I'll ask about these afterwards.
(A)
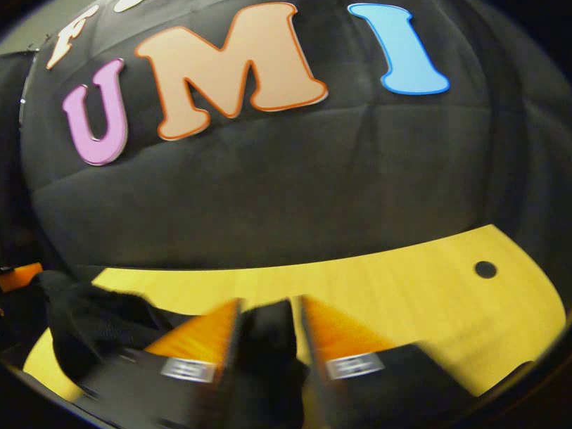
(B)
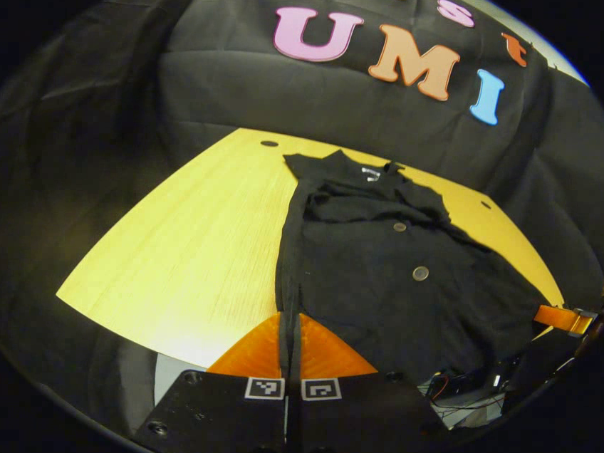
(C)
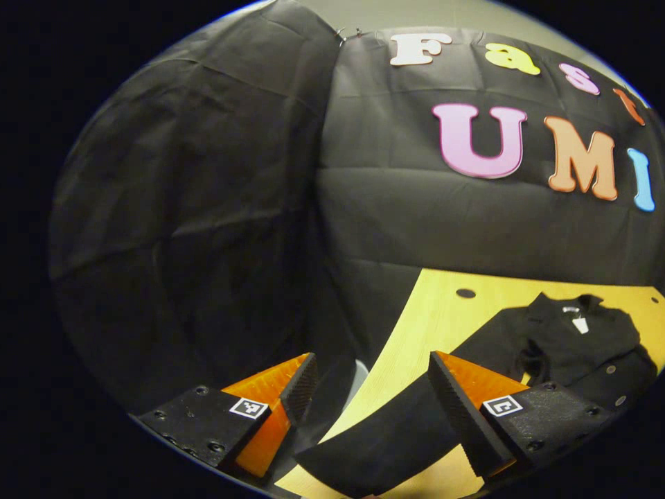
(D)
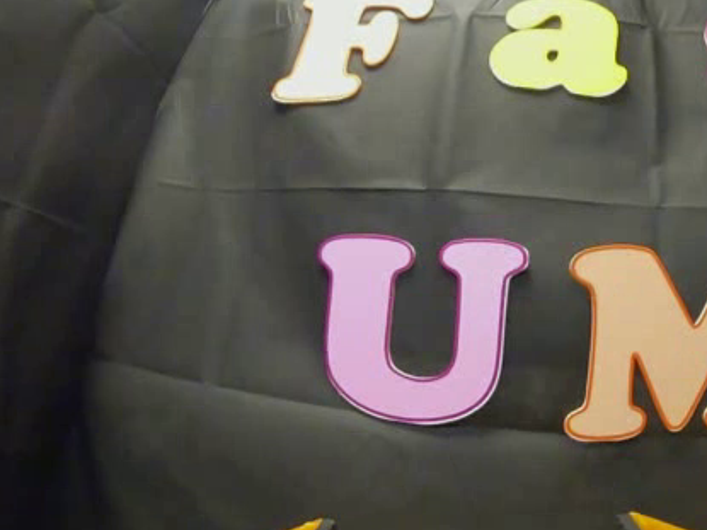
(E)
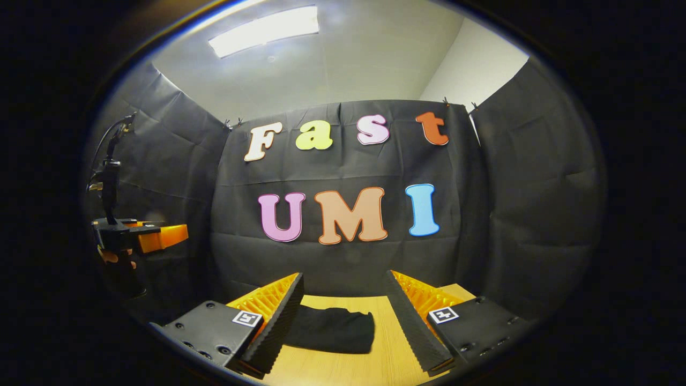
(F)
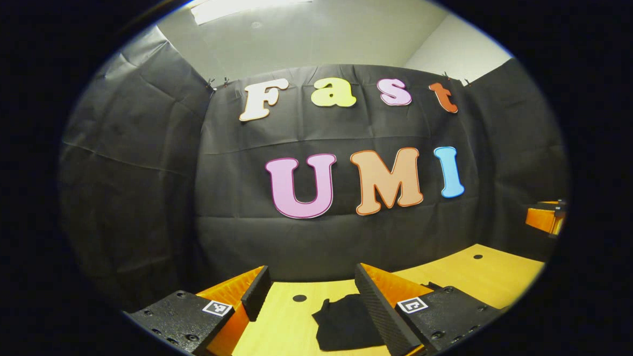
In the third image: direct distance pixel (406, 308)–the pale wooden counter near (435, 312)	64mm.
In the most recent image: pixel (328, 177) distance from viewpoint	733mm.
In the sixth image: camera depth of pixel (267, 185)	757mm.
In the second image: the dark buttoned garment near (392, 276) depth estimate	270mm.
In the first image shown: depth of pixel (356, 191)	436mm.
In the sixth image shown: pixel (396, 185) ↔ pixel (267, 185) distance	580mm.
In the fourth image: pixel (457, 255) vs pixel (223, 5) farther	Pixel (223, 5).
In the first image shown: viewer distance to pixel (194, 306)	358mm.
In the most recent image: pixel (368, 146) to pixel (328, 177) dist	249mm.
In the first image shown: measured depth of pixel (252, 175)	433mm.
